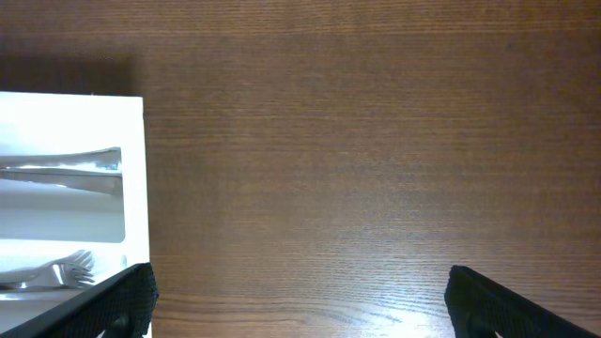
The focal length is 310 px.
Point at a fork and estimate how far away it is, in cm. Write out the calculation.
Pixel: (61, 275)
Edges: (45, 265), (47, 290)
Apparent size = √((47 - 45)² + (290 - 265)²) = 25 px
Physical size ≈ 2.4 cm
Distance from the camera = focal length × physical size / apparent size = 310 × 2.4 / 25 = 29.8 cm
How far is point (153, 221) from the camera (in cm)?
28.8
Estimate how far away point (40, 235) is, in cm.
28.3
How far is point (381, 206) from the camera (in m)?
0.29
